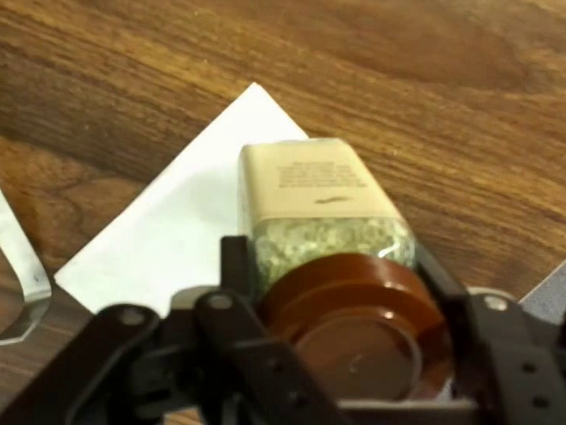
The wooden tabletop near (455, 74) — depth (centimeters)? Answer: 23.6 centimeters
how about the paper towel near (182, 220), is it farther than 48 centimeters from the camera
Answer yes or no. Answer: no
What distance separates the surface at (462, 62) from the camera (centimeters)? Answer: 23.4 centimeters
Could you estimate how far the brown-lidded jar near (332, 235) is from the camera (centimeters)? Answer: 14.5 centimeters
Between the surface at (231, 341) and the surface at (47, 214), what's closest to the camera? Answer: the surface at (231, 341)
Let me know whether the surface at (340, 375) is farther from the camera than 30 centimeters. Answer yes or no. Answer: no
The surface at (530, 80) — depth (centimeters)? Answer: 24.0 centimeters
